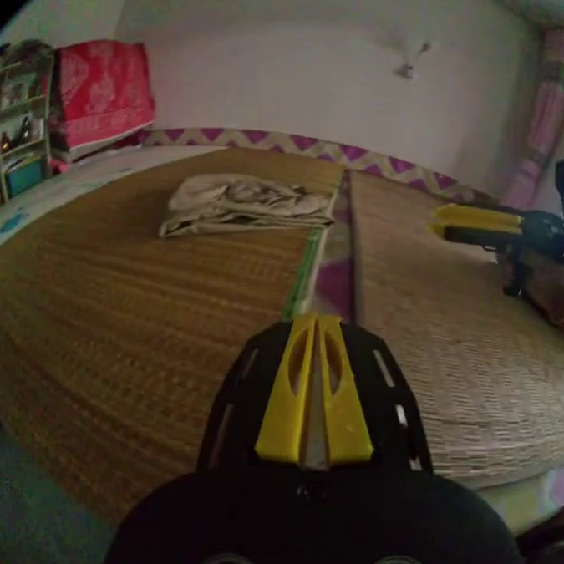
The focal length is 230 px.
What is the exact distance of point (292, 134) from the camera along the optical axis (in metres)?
2.175

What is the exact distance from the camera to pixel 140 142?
7.730 feet

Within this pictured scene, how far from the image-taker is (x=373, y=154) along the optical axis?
2138mm

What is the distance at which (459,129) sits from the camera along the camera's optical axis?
1754 mm

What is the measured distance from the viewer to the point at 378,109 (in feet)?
6.182

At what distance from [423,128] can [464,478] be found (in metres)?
2.780

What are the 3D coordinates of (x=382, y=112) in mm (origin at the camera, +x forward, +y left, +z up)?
(1892, -900, 1727)

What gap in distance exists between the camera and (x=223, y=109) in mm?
2118

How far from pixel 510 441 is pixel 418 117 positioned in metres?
2.717

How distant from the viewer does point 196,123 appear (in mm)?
2221

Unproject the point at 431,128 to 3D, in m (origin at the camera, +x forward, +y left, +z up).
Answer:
(1.844, -1.437, 1.660)

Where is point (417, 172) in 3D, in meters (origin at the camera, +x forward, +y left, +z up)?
(2.132, -1.387, 1.229)

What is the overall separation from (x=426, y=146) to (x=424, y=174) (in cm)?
30.7

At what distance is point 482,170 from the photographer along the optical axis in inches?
74.70

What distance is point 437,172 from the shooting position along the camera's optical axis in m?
2.079

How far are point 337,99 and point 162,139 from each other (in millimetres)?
1938
